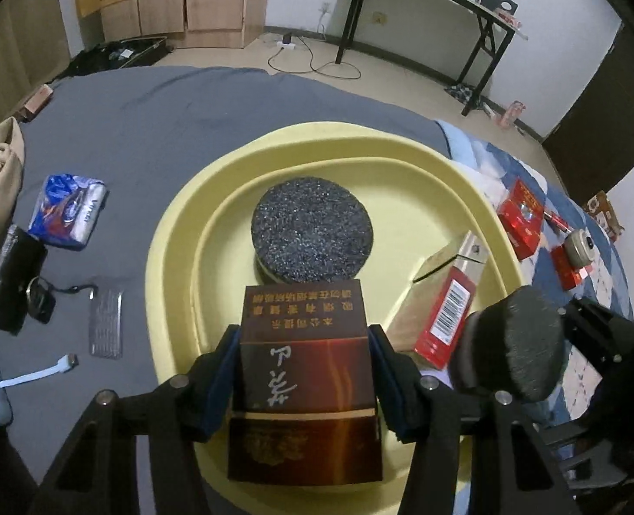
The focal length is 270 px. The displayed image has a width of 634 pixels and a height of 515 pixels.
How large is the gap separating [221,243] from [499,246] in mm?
207

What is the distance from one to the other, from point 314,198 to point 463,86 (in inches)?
78.56

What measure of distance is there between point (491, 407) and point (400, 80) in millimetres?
1757

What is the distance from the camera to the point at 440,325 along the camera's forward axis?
119 mm

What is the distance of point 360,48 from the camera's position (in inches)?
56.31

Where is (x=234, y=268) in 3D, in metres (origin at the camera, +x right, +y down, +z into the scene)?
(-0.052, 0.007, 0.162)

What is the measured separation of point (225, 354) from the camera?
0.09m

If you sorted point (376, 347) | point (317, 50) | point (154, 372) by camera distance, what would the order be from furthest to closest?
point (317, 50) → point (154, 372) → point (376, 347)

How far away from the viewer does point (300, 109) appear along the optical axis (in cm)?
23.2

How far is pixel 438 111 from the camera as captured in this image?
48.86 inches

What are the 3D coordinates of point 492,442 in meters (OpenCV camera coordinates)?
(0.054, 0.054, 0.051)

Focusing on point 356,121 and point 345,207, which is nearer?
point 345,207

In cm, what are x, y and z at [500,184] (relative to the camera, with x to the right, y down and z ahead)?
(21.4, -8.6, 24.7)

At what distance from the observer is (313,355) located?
0.10m

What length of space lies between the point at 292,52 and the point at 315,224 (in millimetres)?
1626

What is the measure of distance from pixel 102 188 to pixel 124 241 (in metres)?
0.05

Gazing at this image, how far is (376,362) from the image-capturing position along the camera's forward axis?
3.91 inches

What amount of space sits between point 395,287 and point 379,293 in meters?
0.01

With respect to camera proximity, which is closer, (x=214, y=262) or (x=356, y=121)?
(x=214, y=262)

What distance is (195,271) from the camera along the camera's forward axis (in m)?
0.14

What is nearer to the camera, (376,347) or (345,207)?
(376,347)

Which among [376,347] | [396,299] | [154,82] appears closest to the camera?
[376,347]

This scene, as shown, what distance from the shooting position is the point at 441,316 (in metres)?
0.12
